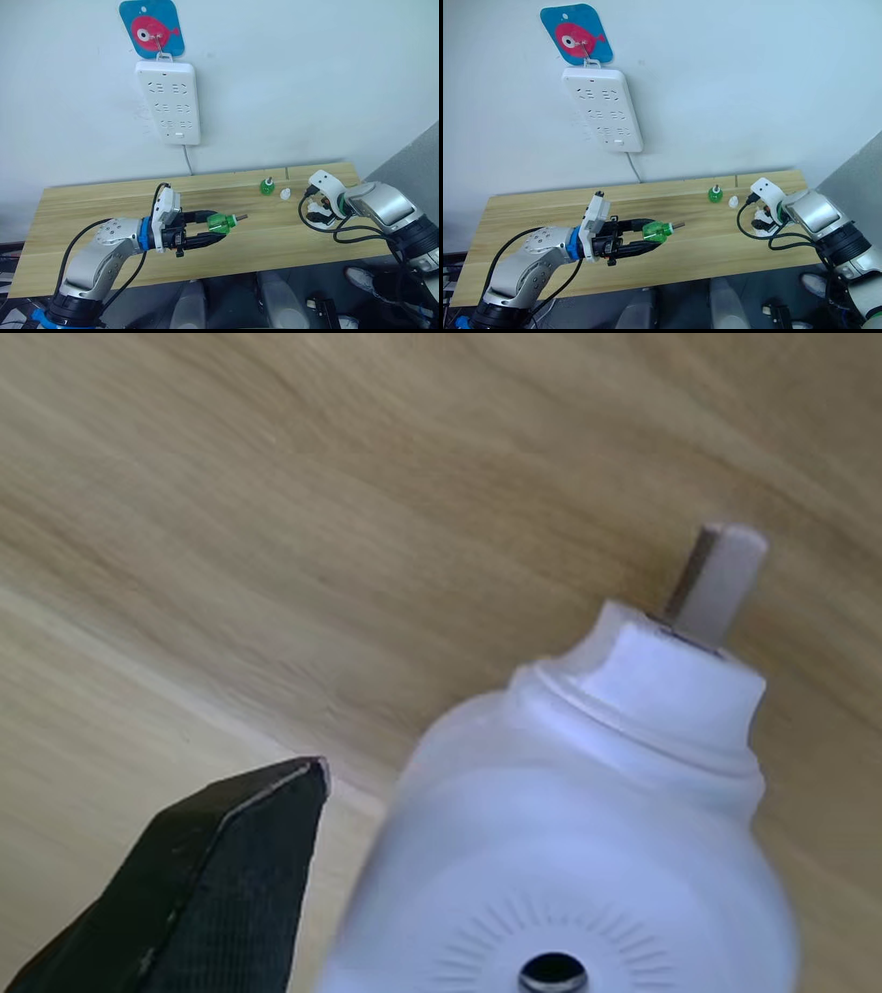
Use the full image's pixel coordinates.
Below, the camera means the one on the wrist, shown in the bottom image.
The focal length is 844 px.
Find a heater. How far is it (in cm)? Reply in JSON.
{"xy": [564, 985], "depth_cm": 9.4}
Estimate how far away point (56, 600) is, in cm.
12.7
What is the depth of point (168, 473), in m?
0.123
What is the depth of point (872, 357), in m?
0.120
